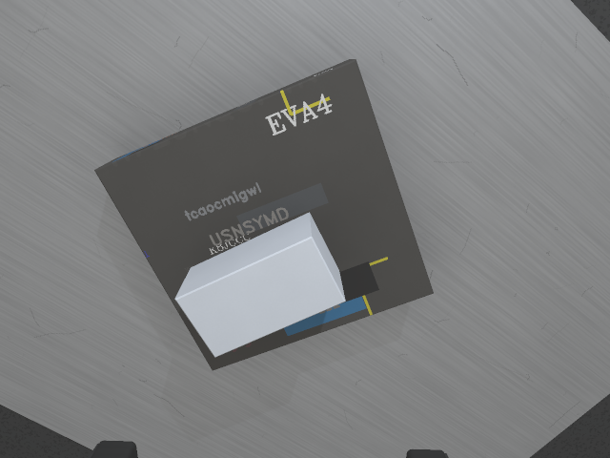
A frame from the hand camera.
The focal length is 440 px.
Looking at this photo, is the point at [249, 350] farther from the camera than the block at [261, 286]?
Yes
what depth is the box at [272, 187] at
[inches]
8.8 in
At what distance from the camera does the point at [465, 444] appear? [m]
0.327 m
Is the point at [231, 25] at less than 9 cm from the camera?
No
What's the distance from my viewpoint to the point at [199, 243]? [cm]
23.3 cm
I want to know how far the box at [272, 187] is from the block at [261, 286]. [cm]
5.2 cm
